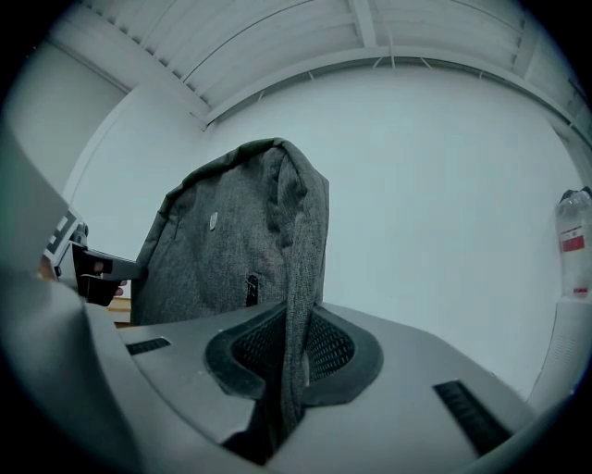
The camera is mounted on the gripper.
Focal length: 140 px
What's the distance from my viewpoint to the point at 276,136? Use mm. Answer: 793 millimeters
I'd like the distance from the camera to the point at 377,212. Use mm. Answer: 463 millimeters
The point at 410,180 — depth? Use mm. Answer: 434 millimeters
